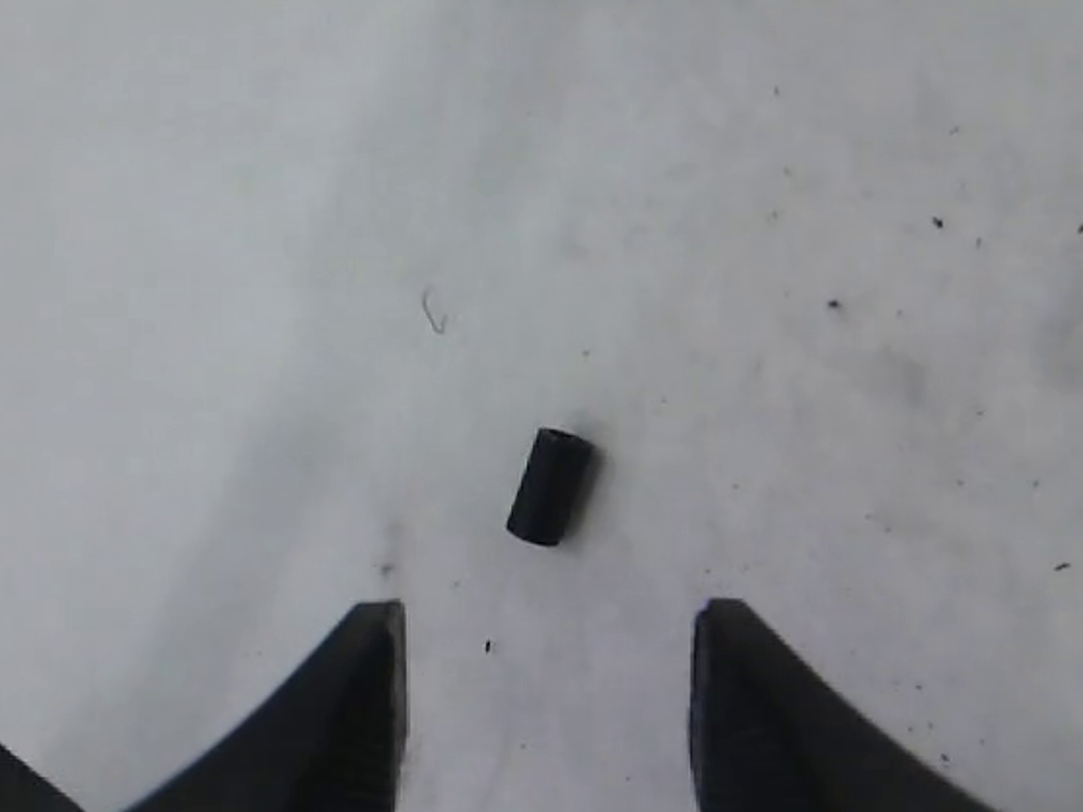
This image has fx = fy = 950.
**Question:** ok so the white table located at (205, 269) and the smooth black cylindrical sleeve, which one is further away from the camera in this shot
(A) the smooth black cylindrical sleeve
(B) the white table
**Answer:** B

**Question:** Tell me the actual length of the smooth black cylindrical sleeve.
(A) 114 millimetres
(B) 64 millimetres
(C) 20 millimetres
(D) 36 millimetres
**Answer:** D

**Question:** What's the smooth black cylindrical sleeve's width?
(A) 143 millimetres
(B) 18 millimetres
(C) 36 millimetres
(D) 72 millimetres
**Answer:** B

